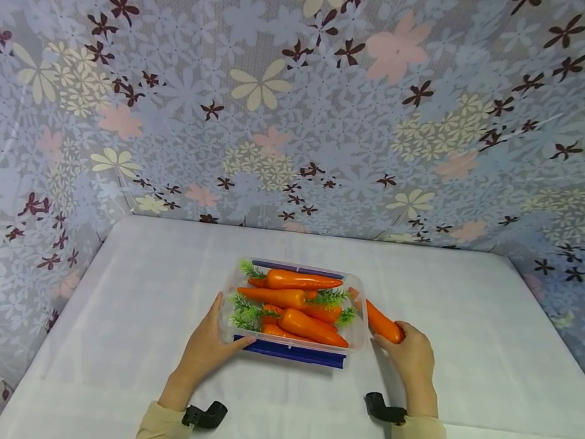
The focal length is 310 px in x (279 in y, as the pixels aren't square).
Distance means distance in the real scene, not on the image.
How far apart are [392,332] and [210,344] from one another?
344 mm

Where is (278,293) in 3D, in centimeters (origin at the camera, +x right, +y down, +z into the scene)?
(-2.8, 15.8, 59.0)

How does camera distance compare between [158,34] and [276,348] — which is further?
[276,348]

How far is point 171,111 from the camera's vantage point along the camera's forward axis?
1.666 feet

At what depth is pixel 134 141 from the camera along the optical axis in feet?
1.856

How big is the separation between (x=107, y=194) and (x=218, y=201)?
0.258 m

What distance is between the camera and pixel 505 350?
0.654 metres

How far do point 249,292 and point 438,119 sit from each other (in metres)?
0.482

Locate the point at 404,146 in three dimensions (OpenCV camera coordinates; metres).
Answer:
(0.195, -0.143, 0.574)

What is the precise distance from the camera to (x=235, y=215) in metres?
0.770

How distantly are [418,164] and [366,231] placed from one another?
0.792ft

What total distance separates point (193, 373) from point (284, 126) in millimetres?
461

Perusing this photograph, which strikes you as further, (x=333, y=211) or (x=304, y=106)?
(x=333, y=211)

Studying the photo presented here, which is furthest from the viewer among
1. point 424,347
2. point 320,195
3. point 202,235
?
point 202,235

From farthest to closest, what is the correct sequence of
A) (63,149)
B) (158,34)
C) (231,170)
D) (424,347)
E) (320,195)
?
(320,195), (231,170), (424,347), (63,149), (158,34)

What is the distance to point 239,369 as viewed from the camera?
541 millimetres

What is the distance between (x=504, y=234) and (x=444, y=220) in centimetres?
18.1

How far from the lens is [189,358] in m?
0.473

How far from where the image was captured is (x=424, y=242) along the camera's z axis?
84.8cm

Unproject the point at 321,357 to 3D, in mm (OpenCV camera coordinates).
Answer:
(46, 254, 523)

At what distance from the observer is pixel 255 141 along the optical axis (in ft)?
1.827

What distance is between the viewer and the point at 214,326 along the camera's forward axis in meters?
0.505
